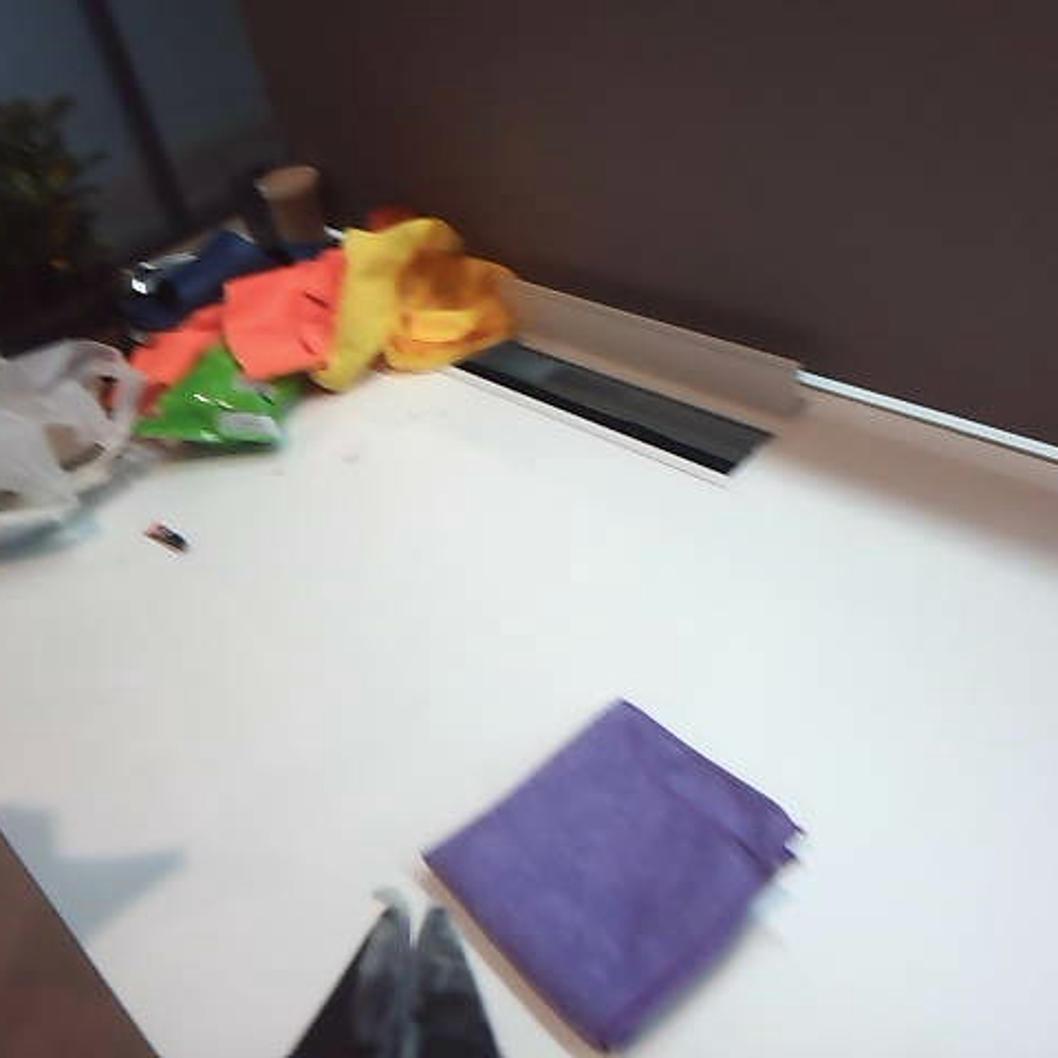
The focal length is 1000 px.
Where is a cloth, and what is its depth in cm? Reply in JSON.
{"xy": [616, 871], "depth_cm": 55.3}
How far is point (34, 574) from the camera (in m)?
0.877
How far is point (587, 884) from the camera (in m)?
0.548
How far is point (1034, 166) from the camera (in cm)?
62.1
